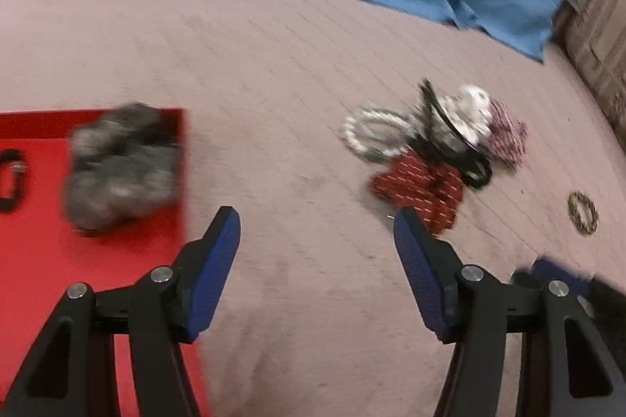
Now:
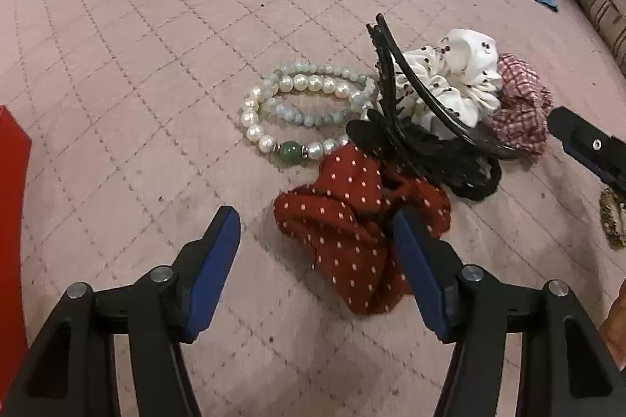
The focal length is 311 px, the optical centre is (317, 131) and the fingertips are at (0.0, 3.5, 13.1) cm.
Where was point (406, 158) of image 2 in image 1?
[440, 158]
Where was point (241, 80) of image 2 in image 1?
[337, 111]
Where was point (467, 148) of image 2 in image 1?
[471, 156]
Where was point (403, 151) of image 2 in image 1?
[438, 154]
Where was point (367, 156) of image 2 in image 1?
[419, 157]
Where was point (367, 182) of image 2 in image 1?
[419, 173]
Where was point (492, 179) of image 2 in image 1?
[486, 176]
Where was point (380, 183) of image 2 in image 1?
[427, 173]
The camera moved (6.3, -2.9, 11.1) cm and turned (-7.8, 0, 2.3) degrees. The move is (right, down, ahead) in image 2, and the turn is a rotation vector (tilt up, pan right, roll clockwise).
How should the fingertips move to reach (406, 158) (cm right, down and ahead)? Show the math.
Match in image 1: (440, 158)
Lens distortion: small
Without the rotation = (440, 158) rotated by (7.8, 0, -2.3) degrees = (440, 111)
Parallax in y = 111 − 158 = -47 px
Pixels from centre = 111 − 131 = -20 px
Depth = (focal length × move down − pixels from centre × move ahead) / parallax = (311 × (-2.9) − (-20) × 11.1) / (-47) = (-901.9 − (-222)) / (-47) = -679.9 / (-47) = 14.5 cm
Right of the camera ≈ 4.3 cm
Down from the camera ≈ 1.3 cm
Offset = (right, down, depth) − fingertips = (4.3, 1.3, 14.5) − (0.0, 3.5, 13.1) = (4.3, -2.2, 1.4) cm
Between the fingers? no
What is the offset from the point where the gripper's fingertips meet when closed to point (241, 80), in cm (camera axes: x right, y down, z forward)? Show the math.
Match in image 1: (337, 111)
Lens distortion: small
Without the rotation = (337, 111) rotated by (7.8, 0, -2.3) degrees = (336, 67)
Parallax in x = 336 − 241 = 95 px
Pixels from centre = 336 − 317 = 19 px
Depth = (focal length × move right − pixels from centre × move ahead) / parallax = (311 × 6.3 − 19 × 11.1) / 95 = (1959.3 − 210.9) / 95 = 1748.4 / 95 = 18.4 cm
Right of the camera ≈ -4.7 cm
Down from the camera ≈ -3.1 cm
Offset = (right, down, depth) − fingertips = (-4.7, -3.1, 18.4) − (0.0, 3.5, 13.1) = (-4.7, -6.6, 5.3) cm
Between the fingers? no
